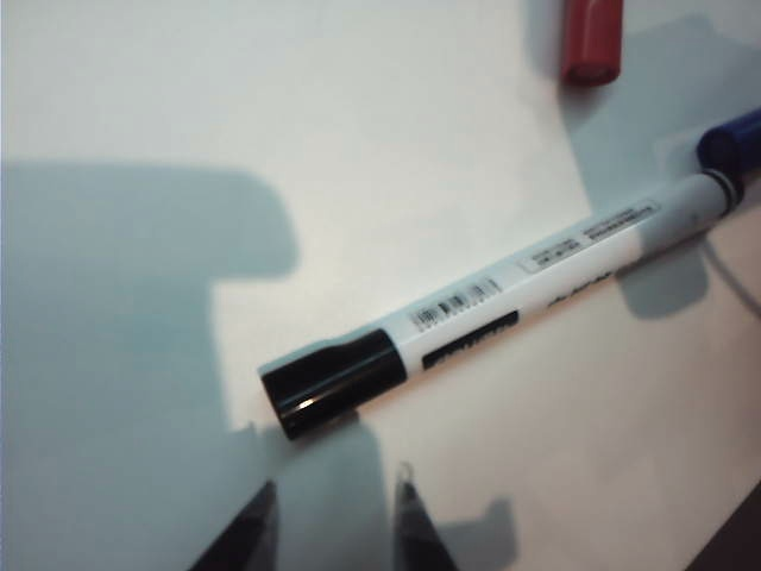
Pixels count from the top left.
**Question:** The red cap at pixel (592, 38): does the gripper go up or down in its camera picture to point straight at it?
**Answer:** up

**Question:** Where do I need to move, side to side and up and down, to be pointing at the black marker at pixel (489, 317)?
**Answer:** 3.3 centimetres to the right / 0.8 centimetres up

**Question:** How should I move, left or right, to get my gripper in line with the red cap at pixel (592, 38)?
**Answer:** right

**Question:** How much reach is still needed along the approach axis to get level with the black marker at pixel (489, 317)?
**Answer:** 4.8 centimetres

**Question:** What is the projected distance from the fingertips to the red cap at pixel (592, 38) along the approach direction?
**Answer:** 9.3 centimetres

